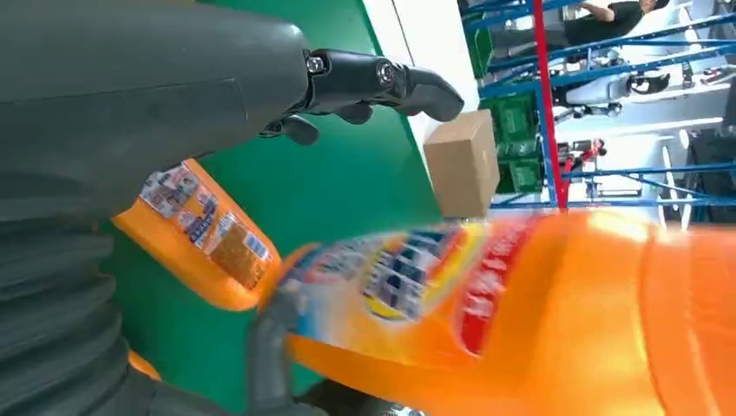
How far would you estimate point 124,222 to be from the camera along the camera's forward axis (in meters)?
0.291

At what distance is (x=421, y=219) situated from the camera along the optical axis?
0.866 meters

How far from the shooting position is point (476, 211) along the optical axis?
3.004 ft
